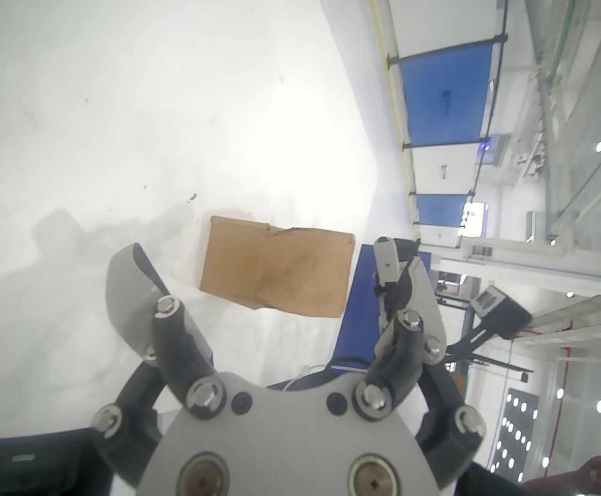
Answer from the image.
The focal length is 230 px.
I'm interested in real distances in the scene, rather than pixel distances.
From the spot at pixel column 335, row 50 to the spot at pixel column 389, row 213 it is 12ft.
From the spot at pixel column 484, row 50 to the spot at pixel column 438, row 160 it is 6ft.
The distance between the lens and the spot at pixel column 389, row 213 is 12ft.
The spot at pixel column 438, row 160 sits 12ft from the camera.
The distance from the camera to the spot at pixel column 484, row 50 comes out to 7ft.
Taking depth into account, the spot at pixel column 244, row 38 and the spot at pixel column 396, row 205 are 14ft apart.
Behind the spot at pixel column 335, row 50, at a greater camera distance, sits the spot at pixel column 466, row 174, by 11ft.
